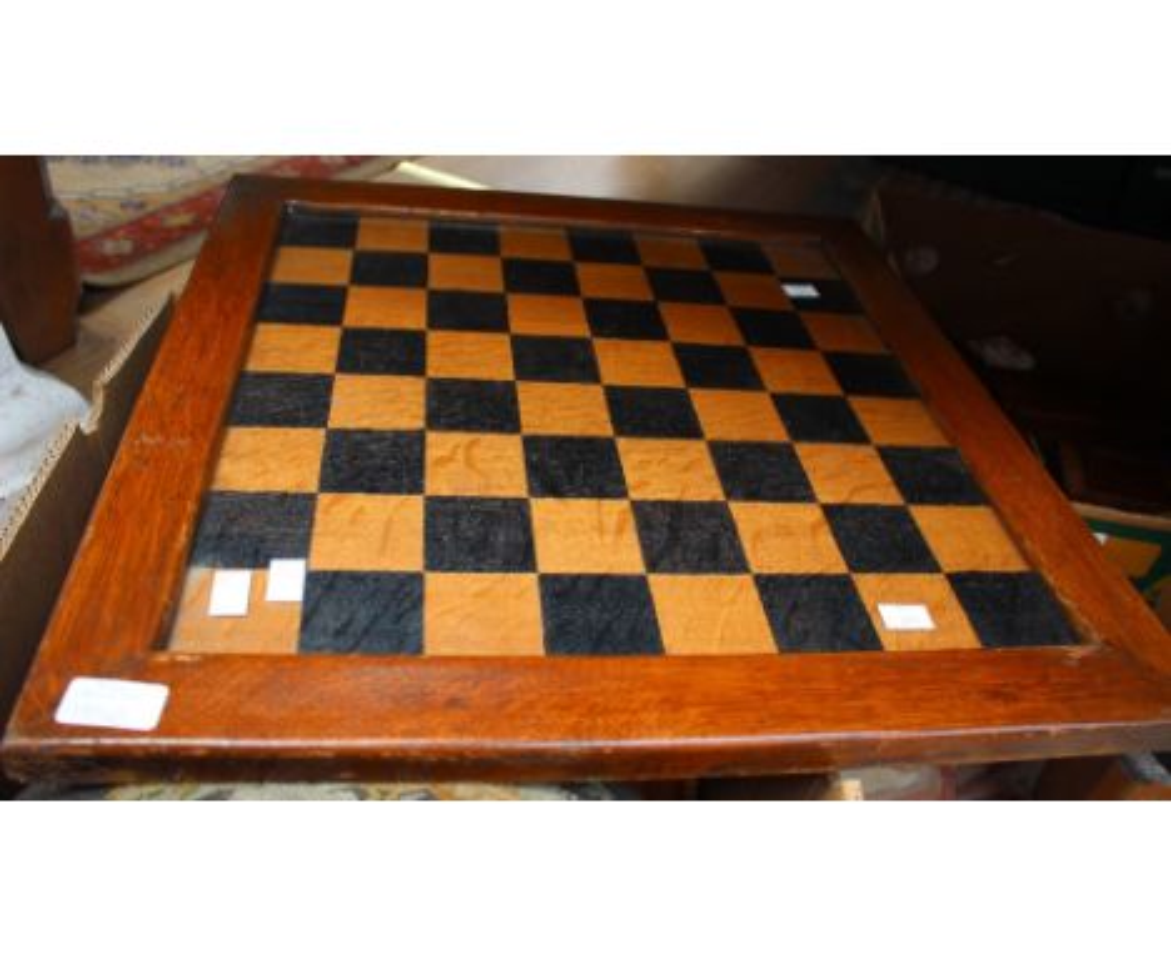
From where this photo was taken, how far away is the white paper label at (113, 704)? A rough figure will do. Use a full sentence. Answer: From the lens, the white paper label at (113, 704) is about 61 centimetres away.
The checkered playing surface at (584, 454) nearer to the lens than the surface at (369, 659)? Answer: no
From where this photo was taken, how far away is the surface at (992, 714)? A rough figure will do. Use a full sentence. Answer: From the viewpoint of this photo, the surface at (992, 714) is 67 centimetres away.
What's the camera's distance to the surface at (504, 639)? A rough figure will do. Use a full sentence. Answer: The surface at (504, 639) appears at a camera distance of 66 centimetres.
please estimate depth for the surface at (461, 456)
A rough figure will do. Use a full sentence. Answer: From where the picture was taken, the surface at (461, 456) is about 76 centimetres away.
